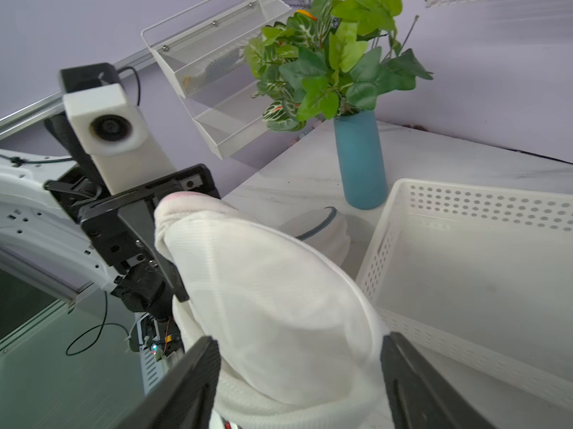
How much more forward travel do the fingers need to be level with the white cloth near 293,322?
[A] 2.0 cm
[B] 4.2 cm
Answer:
[A] 2.0 cm
